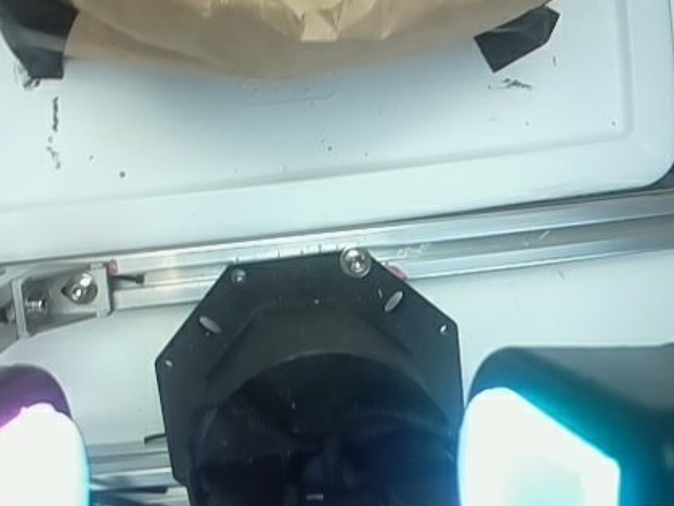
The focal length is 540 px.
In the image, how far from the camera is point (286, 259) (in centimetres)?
28.5

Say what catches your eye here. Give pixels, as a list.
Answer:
- metal rail [440, 251]

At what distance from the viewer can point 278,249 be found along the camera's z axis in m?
0.288

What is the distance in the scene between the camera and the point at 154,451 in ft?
0.988

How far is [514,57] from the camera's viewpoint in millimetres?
286

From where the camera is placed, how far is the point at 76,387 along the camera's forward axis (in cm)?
29.1
